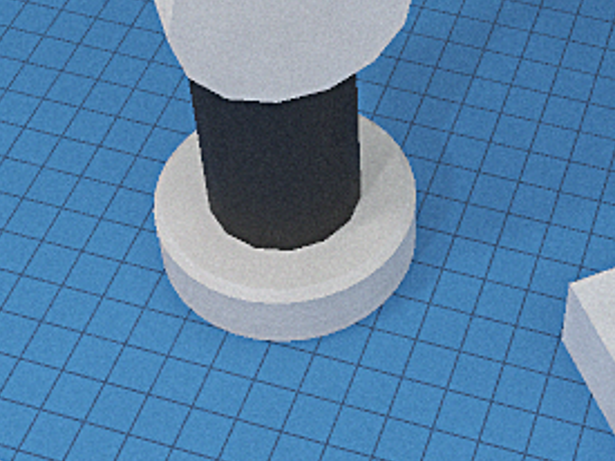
Q: For the spot at pixel (231, 238) and the spot at pixel (126, 90), which is farther from the camera?
A: the spot at pixel (126, 90)
Q: Find the distance between the spot at pixel (580, 298) and the camera.
A: 57.7 cm
Q: Which is nearer in depth, the spot at pixel (584, 419) or the spot at pixel (329, 74)?
A: the spot at pixel (329, 74)
